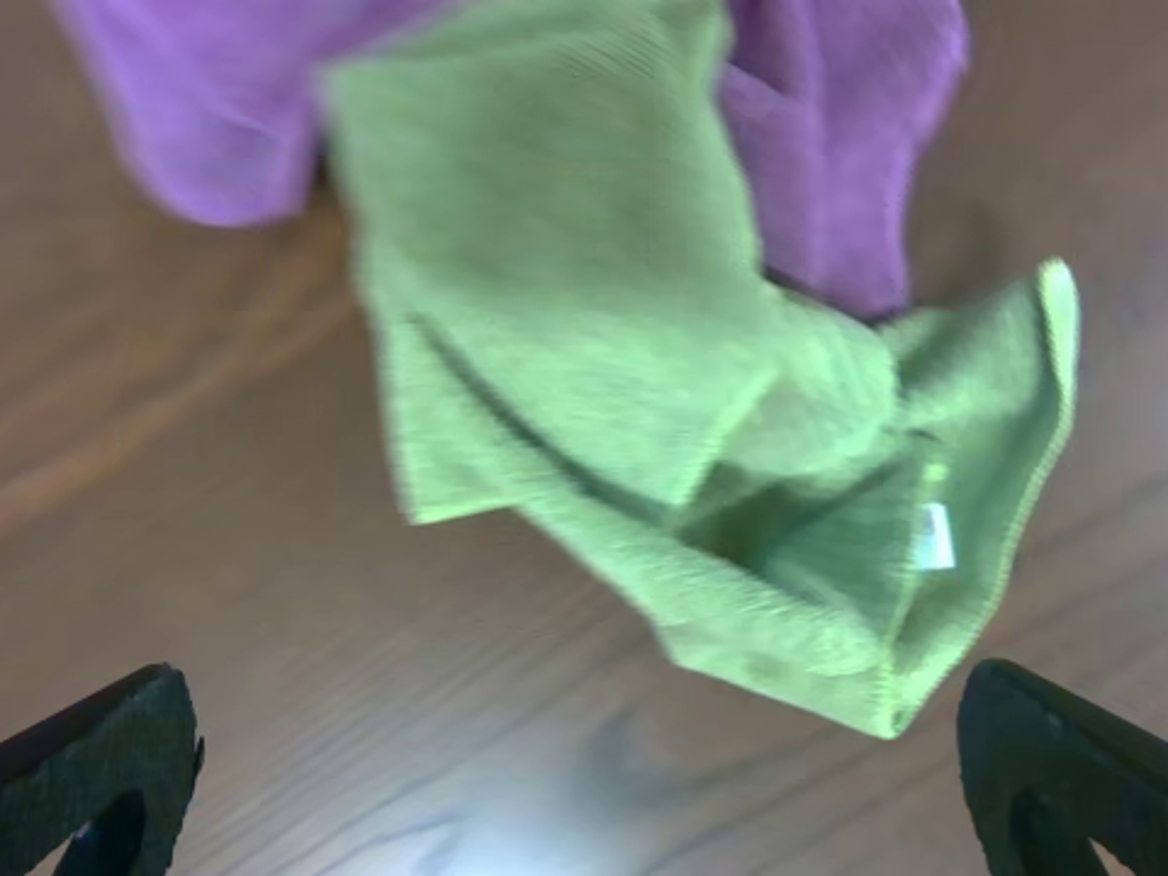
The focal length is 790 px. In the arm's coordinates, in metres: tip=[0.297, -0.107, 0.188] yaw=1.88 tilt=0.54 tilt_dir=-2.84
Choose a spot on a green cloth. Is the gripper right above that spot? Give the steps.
Green cloth: at (726, 436)
Going straight down, the gripper lands at: (562, 588)
Gap right in the picture ~ 0.050 m
Gap up in the picture ~ 0.050 m
Picture right, in the arm's axes = (cos(yaw), sin(yaw)) = (cos(1.88), sin(1.88)) = (-0.304, 0.953)
Picture up, in the arm's axes = (-sin(yaw), cos(yaw)) = (-0.953, -0.304)
Move = gap right * picture right + gap up * picture up = 0.050 * (-0.304, 0.953) + 0.050 * (-0.953, -0.304) = (-0.063, 0.032) m
Target = tip + move = (0.297, -0.107) + (-0.063, 0.032) = (0.234, -0.075) m
Distance to move = sqrt((-0.063)**2 + 0.032**2) = 0.071 m
Lined up (within 0.02 m)? 0.071 >= 0.02, so no
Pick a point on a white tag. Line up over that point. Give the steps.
White tag: at (938, 548)
Going straight down, the gripper lands at: (562, 588)
Gap right in the picture ~ 0.128 m
Gap up in the picture ~ 0.017 m
Picture right, in the arm's axes = (cos(yaw), sin(yaw)) = (cos(1.88), sin(1.88)) = (-0.304, 0.953)
Picture up, in the arm's axes = (-sin(yaw), cos(yaw)) = (-0.953, -0.304)
Move = gap right * picture right + gap up * picture up = 0.128 * (-0.304, 0.953) + 0.017 * (-0.953, -0.304) = (-0.055, 0.117) m
Target = tip + move = (0.297, -0.107) + (-0.055, 0.117) = (0.242, 0.010) m
Distance to move = sqrt((-0.055)**2 + 0.117**2) = 0.129 m
Lined up already (within 0.02 m)? 0.129 >= 0.02, so no
